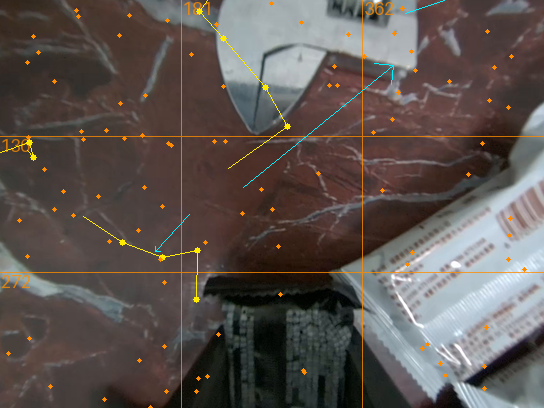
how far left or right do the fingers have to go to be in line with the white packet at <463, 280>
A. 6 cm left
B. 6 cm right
B
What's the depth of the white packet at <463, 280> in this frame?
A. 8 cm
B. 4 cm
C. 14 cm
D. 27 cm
A
